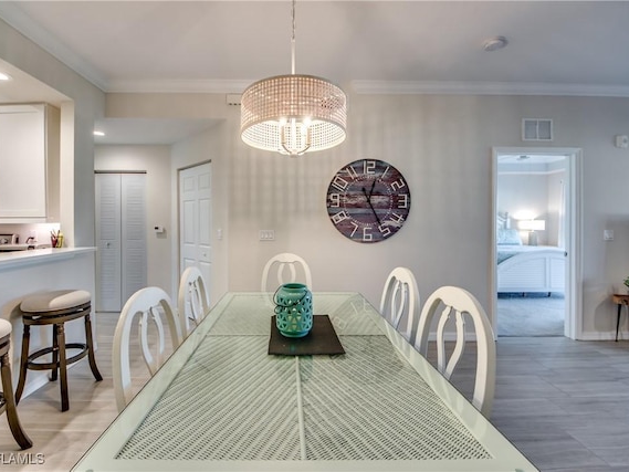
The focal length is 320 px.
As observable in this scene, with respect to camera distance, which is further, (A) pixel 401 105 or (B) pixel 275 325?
(A) pixel 401 105

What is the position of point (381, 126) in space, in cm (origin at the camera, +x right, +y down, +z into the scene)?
(69, -111, 321)

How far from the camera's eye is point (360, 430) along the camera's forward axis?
2.53 ft

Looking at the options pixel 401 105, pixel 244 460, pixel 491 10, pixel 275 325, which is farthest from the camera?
pixel 401 105

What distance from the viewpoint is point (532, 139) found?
324 cm

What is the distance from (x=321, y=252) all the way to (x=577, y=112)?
3.07 meters

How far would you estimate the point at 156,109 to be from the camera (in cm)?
322

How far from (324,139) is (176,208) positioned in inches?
127

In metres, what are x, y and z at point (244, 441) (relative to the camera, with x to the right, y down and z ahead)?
(-0.16, 0.47, 0.73)

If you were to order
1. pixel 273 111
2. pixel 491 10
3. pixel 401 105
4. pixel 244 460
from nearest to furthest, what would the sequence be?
pixel 244 460 → pixel 273 111 → pixel 491 10 → pixel 401 105

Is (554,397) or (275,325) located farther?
(554,397)

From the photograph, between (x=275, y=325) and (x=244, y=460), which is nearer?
(x=244, y=460)

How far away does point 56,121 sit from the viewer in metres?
2.92

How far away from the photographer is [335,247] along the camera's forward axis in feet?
10.6

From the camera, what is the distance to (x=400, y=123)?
321cm

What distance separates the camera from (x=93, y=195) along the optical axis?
10.1 ft

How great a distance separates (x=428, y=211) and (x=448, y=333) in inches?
51.5

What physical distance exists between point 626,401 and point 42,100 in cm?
513

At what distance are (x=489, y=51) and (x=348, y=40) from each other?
1.17 m

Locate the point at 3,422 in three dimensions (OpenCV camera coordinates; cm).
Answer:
(-189, 114, 198)

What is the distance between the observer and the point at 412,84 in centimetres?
314

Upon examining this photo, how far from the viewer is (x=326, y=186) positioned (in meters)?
3.19

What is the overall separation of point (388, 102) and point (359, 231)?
1349 millimetres
